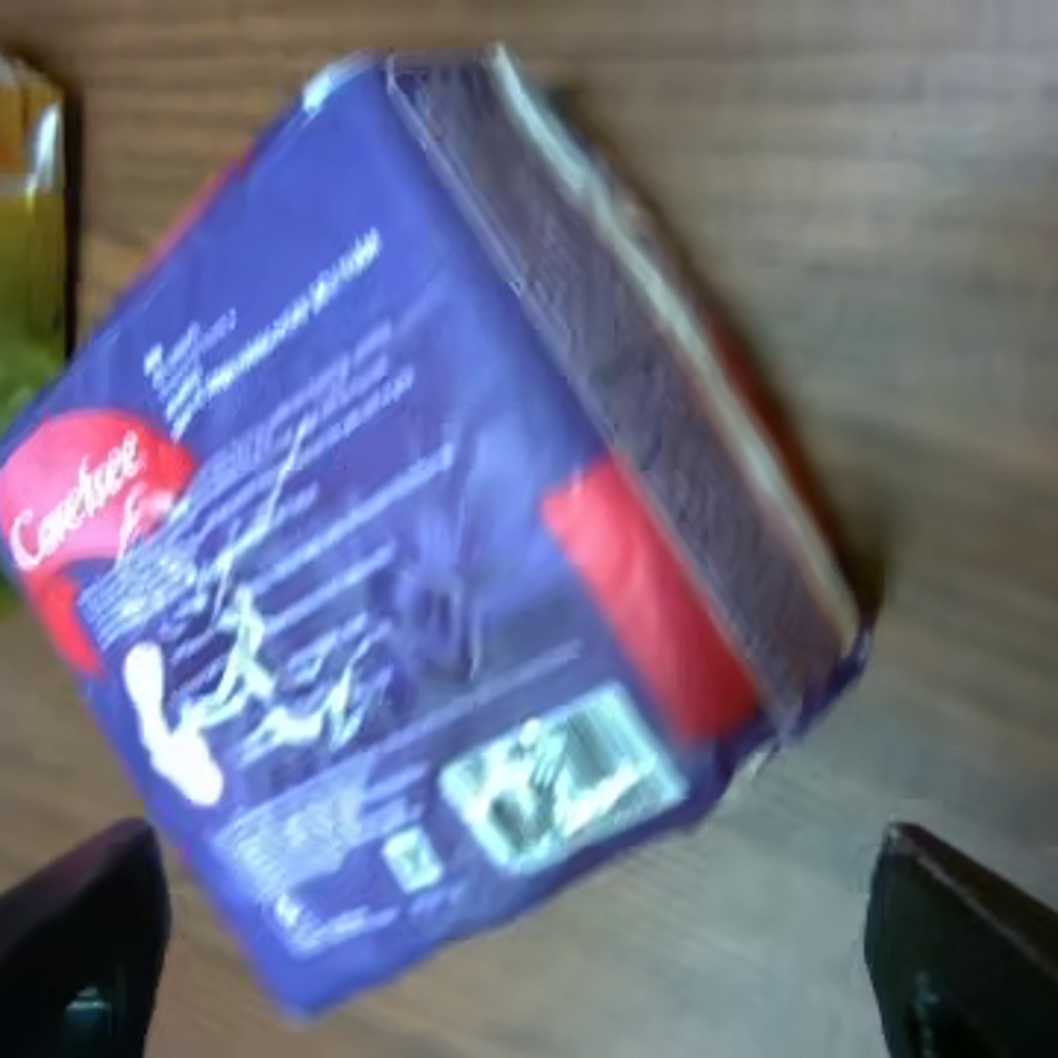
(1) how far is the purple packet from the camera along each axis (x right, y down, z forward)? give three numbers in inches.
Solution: (-0.6, 0.0, 5.2)
